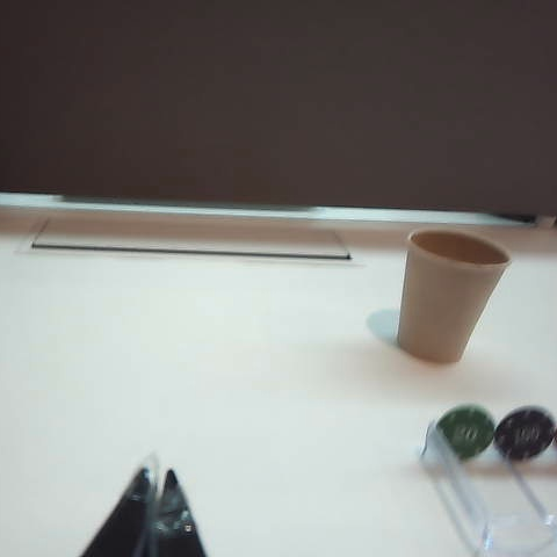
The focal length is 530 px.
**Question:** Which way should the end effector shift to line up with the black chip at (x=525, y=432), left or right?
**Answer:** Right

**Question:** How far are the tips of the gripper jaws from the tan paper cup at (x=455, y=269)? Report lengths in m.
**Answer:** 0.353 m

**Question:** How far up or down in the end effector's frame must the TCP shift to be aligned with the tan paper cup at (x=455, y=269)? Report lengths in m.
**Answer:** Down 0.102 m

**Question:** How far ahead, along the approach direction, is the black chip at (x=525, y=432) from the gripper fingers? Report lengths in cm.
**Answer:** 18.0 cm

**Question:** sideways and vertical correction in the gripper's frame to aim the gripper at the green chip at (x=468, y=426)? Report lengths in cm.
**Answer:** Right 16.9 cm / down 15.8 cm

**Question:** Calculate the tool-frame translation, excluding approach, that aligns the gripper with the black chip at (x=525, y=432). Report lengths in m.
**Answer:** Right 0.206 m / down 0.164 m

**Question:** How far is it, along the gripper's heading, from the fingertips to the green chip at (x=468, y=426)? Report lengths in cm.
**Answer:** 17.9 cm

